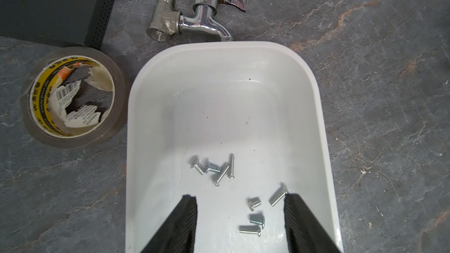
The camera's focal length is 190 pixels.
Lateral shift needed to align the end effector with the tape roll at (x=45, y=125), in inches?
Left by 7.6 in

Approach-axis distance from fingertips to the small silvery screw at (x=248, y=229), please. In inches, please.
Roughly 2.3 in

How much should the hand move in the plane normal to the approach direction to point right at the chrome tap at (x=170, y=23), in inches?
Left by 3.0 in / up by 2.6 in

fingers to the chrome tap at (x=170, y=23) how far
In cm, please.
Roughly 19.2 cm

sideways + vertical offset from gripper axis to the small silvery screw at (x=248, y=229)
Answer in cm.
Right by 1.2 cm / down by 11.8 cm

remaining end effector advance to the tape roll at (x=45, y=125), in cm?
Roughly 9.4 cm

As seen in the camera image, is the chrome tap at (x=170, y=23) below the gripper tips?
No

